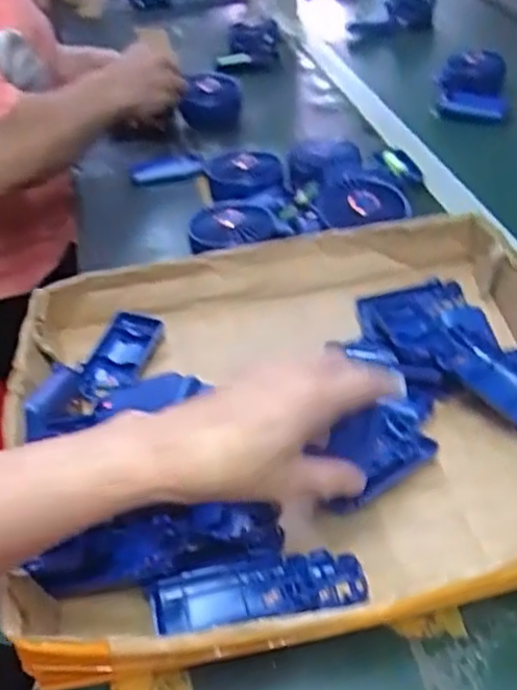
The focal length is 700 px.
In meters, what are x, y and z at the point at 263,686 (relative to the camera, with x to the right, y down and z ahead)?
(0.002, 0.194, 0.373)

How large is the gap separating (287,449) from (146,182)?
62.0 cm

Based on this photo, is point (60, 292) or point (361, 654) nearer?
point (361, 654)

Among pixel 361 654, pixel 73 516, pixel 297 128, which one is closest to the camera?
pixel 73 516

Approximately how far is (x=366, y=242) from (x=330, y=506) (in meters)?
0.275

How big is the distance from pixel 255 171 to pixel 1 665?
0.894 metres

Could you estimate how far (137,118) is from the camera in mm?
954

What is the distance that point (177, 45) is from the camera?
1333mm

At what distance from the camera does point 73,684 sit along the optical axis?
14.89 inches

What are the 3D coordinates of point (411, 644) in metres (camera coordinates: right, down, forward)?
(0.090, 0.176, 0.384)

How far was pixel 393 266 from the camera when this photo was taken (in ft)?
2.109

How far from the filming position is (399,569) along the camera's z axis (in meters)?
0.413

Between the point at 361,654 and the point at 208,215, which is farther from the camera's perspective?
the point at 208,215

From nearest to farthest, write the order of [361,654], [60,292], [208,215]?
[361,654] < [60,292] < [208,215]

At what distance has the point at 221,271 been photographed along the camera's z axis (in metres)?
0.642

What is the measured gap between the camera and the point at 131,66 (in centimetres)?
89.9

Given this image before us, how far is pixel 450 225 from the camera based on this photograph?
0.631 m

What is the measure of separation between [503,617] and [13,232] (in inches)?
29.94

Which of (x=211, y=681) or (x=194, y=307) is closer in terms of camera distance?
(x=211, y=681)

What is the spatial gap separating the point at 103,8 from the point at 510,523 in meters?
1.339

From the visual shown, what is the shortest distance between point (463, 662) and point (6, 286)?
2.508 feet

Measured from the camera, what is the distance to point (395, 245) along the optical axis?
25.29 inches

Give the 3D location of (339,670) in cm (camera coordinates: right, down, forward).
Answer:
(4.6, 18.6, 37.3)
